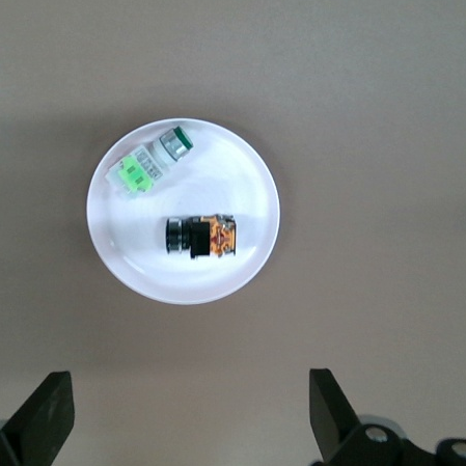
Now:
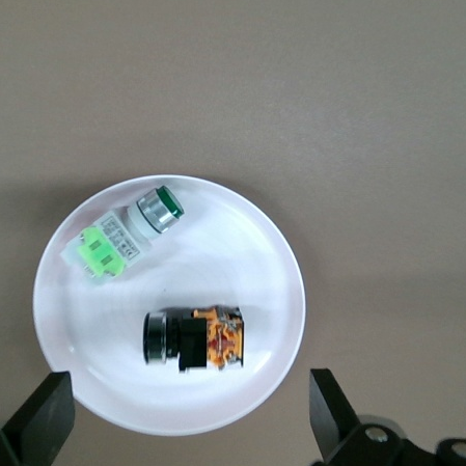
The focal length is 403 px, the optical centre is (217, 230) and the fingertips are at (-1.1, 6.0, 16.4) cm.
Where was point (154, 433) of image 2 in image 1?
[172, 303]
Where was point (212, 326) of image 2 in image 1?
[213, 227]
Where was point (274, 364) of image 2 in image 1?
[257, 256]
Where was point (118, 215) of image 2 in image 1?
[147, 148]
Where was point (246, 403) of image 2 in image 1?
[237, 282]
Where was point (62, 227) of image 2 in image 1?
[106, 157]
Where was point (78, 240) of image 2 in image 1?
[118, 166]
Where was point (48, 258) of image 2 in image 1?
[96, 179]
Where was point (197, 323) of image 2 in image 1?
[203, 225]
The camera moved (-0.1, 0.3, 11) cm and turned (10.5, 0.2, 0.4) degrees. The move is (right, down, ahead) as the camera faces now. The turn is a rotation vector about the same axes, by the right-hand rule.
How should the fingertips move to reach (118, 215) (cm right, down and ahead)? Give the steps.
In image 1: (147, 148)
Lens distortion: small
With the camera's turn undone = (147, 148) rotated by (-10.5, -0.2, -0.4) degrees = (147, 223)
Shift in x = 147 - 118 = 29 px
Pixels from centre = 147 - 217 = -70 px
Depth = (focal length * move right - pixels from centre * move ahead) / shift = (403 * (-0.1) - (-70) * 11) / 29 = (-40.3 - (-770)) / 29 = 729.7 / 29 = 25.2 cm
Right of the camera = (x - centre x) * depth / focal length = (118 - 217) * 25.2 / 403 = -6.2 cm
Down from the camera = (y - centre y) * depth / focal length = (215 - 230) * 25.2 / 403 = -0.9 cm
From the fingertips = (right, down, depth) - fingertips = (-6.2, -0.9, 25.2) - (-1.1, 6.0, 16.4) = (-5.1, -6.9, 8.8) cm
Is that point where the fingertips would close? no
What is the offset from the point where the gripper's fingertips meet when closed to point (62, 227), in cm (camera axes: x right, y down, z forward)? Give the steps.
In image 1: (106, 157)
Lens distortion: small
With the camera's turn undone = (106, 157) rotated by (-10.5, -0.2, -0.4) degrees = (106, 232)
Shift in x = 106 - 62 = 44 px
Pixels from centre = 106 - 217 = -111 px
Depth = (focal length * move right - pixels from centre * move ahead) / shift = (403 * (-0.1) - (-111) * 11) / 44 = (-40.3 - (-1221)) / 44 = 1180.7 / 44 = 26.8 cm
Right of the camera = (x - centre x) * depth / focal length = (62 - 217) * 26.8 / 403 = -10.3 cm
Down from the camera = (y - centre y) * depth / focal length = (227 - 230) * 26.8 / 403 = -0.2 cm
From the fingertips = (right, down, depth) - fingertips = (-10.3, -0.2, 26.8) - (-1.1, 6.0, 16.4) = (-9.2, -6.2, 10.4) cm
Is that point where the fingertips would close? no
